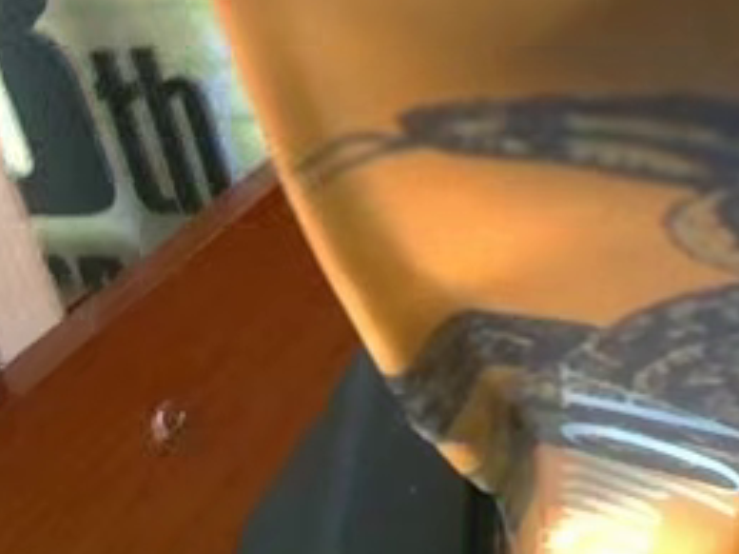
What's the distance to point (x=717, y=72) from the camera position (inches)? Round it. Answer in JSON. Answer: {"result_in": 2}
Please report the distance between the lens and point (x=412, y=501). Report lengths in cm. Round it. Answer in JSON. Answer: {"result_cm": 7}
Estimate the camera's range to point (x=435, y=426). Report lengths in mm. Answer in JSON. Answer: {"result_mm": 67}
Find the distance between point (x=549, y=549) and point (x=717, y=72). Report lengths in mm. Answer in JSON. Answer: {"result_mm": 43}
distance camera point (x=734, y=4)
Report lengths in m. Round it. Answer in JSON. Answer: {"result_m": 0.04}
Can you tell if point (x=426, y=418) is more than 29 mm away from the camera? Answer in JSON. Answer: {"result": true}
